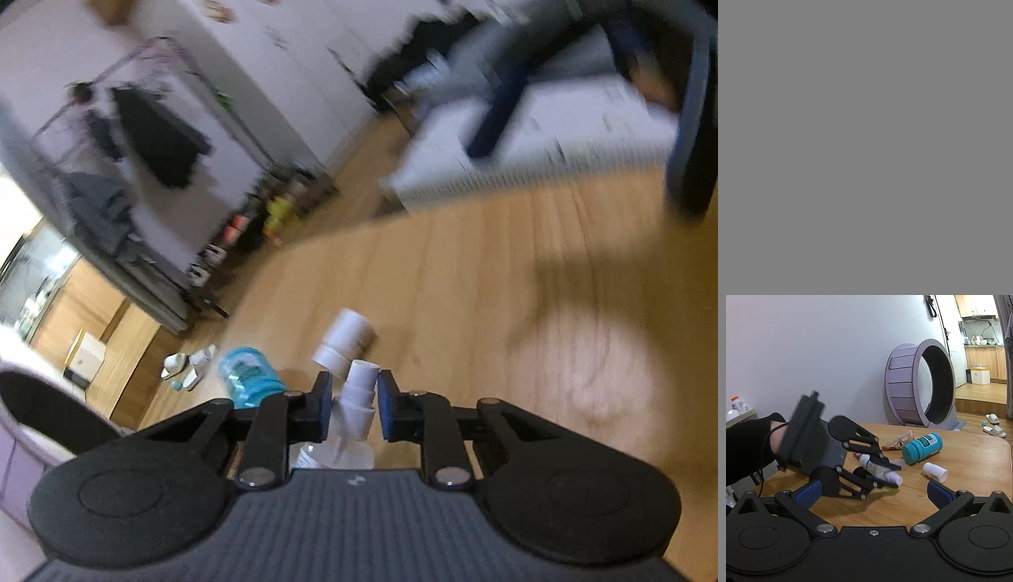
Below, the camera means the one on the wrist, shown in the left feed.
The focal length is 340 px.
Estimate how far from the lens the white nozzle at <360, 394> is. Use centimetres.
Estimated at 14.4 centimetres.
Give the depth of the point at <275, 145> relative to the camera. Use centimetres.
The camera is 184.4 centimetres from the point at <275, 145>.
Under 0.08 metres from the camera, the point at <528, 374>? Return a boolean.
false
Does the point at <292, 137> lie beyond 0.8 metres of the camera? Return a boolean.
true
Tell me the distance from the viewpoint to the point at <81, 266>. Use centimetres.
228.4 centimetres from the camera.
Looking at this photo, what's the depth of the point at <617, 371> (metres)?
0.126 metres from the camera.
